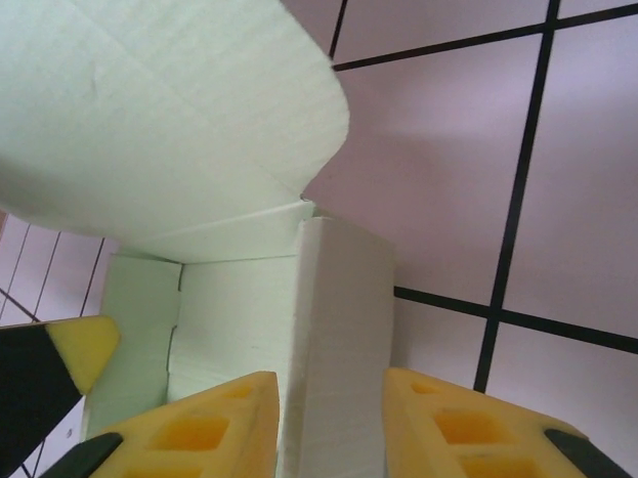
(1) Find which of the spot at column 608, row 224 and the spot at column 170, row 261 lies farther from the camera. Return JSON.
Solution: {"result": "spot at column 170, row 261"}
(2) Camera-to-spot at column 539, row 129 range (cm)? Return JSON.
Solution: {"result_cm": 13}
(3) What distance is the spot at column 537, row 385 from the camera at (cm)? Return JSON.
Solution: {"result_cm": 12}
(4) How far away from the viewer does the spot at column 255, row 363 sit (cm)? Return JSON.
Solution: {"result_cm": 18}
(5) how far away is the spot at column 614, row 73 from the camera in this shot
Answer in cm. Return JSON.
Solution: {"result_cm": 12}
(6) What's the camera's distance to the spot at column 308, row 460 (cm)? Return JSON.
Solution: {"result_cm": 9}
